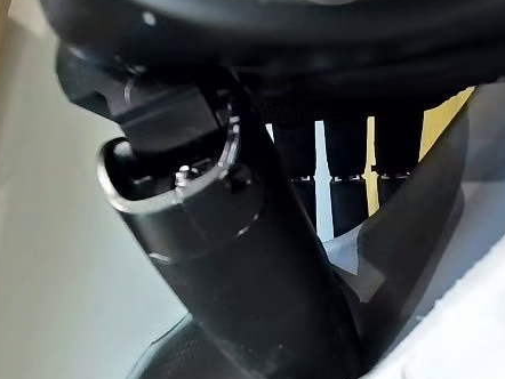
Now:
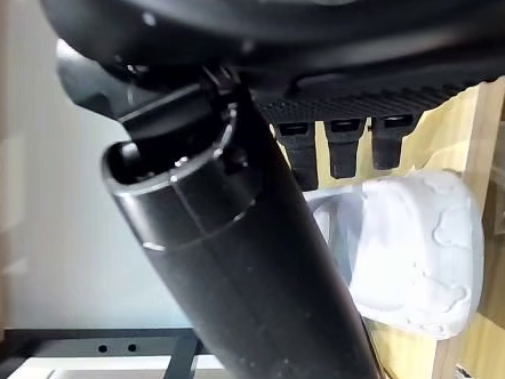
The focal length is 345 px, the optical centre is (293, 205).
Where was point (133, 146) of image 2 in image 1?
on the gripper
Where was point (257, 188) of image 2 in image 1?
on the gripper
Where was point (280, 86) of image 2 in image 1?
on the gripper
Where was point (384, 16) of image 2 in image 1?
on the gripper
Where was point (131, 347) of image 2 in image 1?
out of view
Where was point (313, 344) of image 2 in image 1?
on the gripper
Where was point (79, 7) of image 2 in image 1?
on the gripper
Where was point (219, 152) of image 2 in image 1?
moved
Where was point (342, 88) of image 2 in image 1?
on the gripper
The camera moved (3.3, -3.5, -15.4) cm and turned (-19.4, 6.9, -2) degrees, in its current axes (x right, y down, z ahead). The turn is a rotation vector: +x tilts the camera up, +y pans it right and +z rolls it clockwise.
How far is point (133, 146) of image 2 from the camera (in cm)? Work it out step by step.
Same point in image 1: it moves with the camera, so can't triangulate
Depth ≈ 6.2 cm
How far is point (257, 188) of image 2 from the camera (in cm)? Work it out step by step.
Same point in image 1: it moves with the camera, so can't triangulate
Depth ≈ 6.1 cm
